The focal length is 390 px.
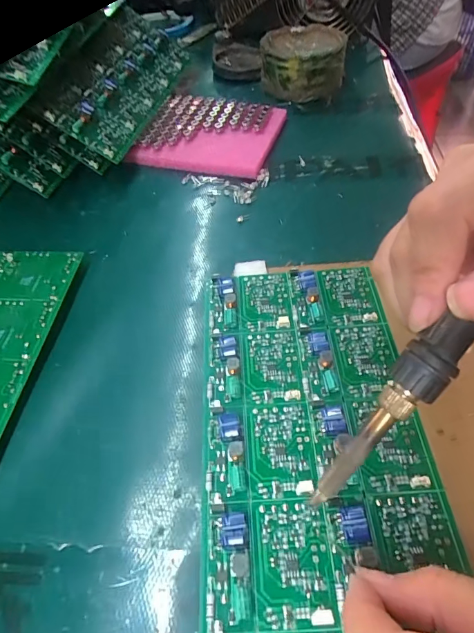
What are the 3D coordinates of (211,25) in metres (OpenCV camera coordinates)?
(-0.032, -0.362, 0.479)

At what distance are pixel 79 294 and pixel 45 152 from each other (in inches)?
5.68

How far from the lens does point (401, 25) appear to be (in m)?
0.792

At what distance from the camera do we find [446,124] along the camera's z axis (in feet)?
5.725

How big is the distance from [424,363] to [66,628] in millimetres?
179

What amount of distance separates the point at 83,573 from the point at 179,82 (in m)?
0.432

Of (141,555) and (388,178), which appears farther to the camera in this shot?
(388,178)

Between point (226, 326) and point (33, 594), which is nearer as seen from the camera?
point (33, 594)

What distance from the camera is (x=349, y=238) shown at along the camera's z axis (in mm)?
290

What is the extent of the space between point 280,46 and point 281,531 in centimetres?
45.7

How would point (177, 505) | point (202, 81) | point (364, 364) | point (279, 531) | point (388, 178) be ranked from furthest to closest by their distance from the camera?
point (202, 81), point (388, 178), point (364, 364), point (177, 505), point (279, 531)

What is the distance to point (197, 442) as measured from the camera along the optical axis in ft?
0.668

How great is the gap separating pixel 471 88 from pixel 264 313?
6.794 feet

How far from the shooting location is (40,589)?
0.169 meters

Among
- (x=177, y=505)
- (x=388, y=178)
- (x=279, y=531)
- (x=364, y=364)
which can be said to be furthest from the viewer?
(x=388, y=178)

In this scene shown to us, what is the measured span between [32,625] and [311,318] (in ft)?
0.640

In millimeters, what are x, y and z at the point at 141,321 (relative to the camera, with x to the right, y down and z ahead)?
(-63, 3, 254)

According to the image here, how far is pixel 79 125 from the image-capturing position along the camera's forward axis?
31.6cm

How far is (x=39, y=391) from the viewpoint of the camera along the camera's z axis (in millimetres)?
226

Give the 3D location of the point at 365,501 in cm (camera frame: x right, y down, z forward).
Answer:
(5.7, 8.2, 17.0)

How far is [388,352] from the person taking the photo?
215mm

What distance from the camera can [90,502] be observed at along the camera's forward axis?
7.44 inches

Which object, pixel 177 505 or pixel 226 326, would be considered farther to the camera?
pixel 226 326
